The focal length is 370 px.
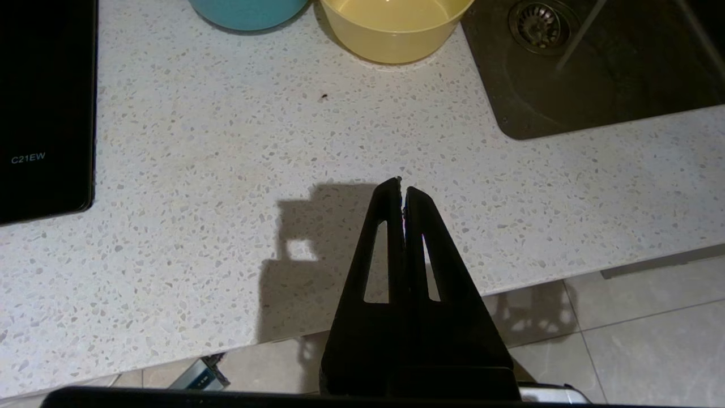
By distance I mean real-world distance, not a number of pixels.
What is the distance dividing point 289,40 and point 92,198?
185 mm

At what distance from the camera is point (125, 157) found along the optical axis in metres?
0.26

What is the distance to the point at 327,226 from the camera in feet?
0.81

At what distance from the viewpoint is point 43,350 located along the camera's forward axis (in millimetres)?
222

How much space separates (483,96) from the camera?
0.28 m

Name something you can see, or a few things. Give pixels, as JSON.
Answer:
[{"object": "yellow bowl", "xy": [396, 28]}]

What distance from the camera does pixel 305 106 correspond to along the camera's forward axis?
0.909 ft

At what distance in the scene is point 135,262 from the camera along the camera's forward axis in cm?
24.0

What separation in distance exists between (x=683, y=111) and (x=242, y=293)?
1.146 feet

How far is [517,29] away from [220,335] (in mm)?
322

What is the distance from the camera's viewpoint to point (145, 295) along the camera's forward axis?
233 mm

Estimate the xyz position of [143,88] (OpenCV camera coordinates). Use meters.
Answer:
(-0.169, -0.091, 0.282)

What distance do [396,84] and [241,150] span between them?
0.13 m

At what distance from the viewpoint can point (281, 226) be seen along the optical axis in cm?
24.8

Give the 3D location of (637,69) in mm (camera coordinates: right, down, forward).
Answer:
(220, -111, 296)
